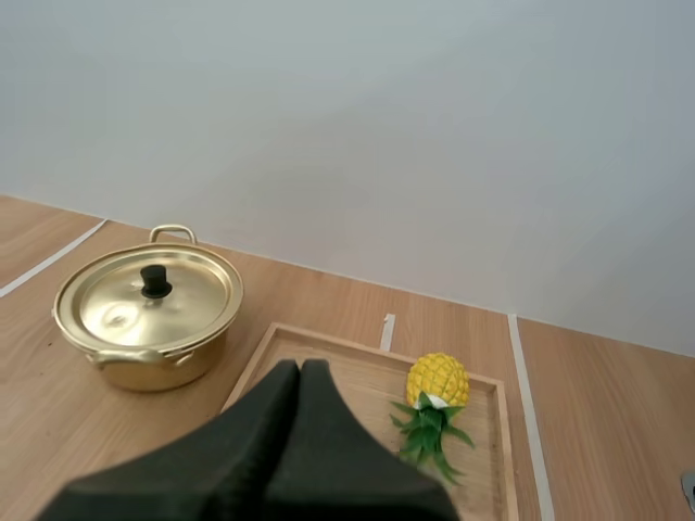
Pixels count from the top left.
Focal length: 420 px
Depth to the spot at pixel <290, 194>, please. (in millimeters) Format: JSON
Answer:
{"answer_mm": 552}
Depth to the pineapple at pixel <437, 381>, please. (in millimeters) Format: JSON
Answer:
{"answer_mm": 382}
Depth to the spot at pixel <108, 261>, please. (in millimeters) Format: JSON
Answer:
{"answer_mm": 443}
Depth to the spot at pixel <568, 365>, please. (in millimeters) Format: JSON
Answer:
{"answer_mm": 513}
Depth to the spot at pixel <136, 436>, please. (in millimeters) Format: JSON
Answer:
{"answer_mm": 366}
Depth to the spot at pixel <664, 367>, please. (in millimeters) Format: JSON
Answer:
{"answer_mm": 533}
